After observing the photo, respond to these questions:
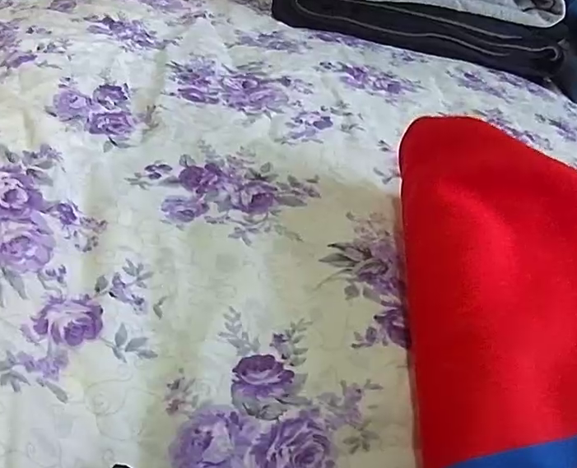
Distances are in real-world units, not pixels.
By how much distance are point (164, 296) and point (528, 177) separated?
0.122m

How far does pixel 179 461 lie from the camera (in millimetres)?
108

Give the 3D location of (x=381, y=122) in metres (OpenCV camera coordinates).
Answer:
(0.049, -0.062, 0.272)

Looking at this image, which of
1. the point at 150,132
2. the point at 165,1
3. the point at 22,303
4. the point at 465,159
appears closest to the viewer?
the point at 22,303

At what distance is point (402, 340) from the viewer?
150 millimetres

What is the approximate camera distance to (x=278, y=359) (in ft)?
0.453

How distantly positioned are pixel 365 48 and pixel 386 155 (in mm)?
173

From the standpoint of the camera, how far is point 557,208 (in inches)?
5.91

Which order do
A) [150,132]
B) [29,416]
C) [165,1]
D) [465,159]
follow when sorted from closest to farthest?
[29,416], [465,159], [150,132], [165,1]

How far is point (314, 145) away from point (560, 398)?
0.527 ft

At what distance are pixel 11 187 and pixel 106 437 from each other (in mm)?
98

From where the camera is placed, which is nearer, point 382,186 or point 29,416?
point 29,416

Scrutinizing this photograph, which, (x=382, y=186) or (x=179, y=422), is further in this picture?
(x=382, y=186)

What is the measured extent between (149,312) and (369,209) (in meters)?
0.101

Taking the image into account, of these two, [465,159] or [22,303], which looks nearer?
[22,303]

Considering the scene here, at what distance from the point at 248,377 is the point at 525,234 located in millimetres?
95

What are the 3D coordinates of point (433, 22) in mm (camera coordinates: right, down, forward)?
(115, -184, 393)

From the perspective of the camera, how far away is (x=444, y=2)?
374mm

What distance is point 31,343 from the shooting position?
117 mm

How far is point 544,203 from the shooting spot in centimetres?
15.1

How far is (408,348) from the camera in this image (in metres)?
0.148

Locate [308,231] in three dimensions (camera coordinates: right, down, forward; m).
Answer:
(0.007, -0.001, 0.184)

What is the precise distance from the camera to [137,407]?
0.379ft
